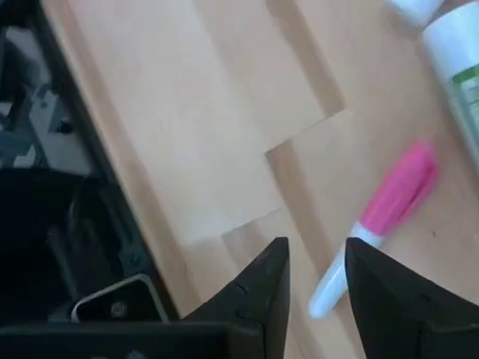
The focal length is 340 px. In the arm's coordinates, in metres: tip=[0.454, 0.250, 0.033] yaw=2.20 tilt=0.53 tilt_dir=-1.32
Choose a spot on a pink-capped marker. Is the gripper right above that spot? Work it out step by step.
Pink-capped marker: pixel (405, 188)
Where the gripper would land: (352, 221)
Offset right in the picture ≈ 0.022 m
Offset up in the picture ≈ 0.016 m
Picture right, in the arm's axes = (cos(yaw), sin(yaw)) = (cos(2.20), sin(2.20)) = (-0.589, 0.808)
Picture up, in the arm's axes = (-sin(yaw), cos(yaw)) = (-0.808, -0.589)
Move = offset right × picture right + offset up × picture up = 0.022 × (-0.589, 0.808) + 0.016 × (-0.808, -0.589) = (-0.026, 0.008) m
New position = tip + move = (0.454, 0.250) + (-0.026, 0.008) = (0.428, 0.258) m
Distance to move = √((-0.026)² + 0.008²) = 0.027 m
Lined up (within 0.02 m)? 0.027 ≥ 0.02, so no
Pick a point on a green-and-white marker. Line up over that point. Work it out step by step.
Green-and-white marker: pixel (464, 45)
Where the gripper would land: (352, 221)
Offset right in the picture ≈ 0.037 m
Offset up in the picture ≈ 0.062 m
Picture right, in the arm's axes = (cos(yaw), sin(yaw)) = (cos(2.20), sin(2.20)) = (-0.589, 0.808)
Picture up, in the arm's axes = (-sin(yaw), cos(yaw)) = (-0.808, -0.589)
Move = offset right × picture right + offset up × picture up = 0.037 × (-0.589, 0.808) + 0.062 × (-0.808, -0.589) = (-0.072, -0.007) m
New position = tip + move = (0.454, 0.250) + (-0.072, -0.007) = (0.382, 0.243) m
Distance to move = √((-0.072)² + (-0.007)²) = 0.072 m
Lined up before moving (within 0.02 m)? 0.072 ≥ 0.02, so no
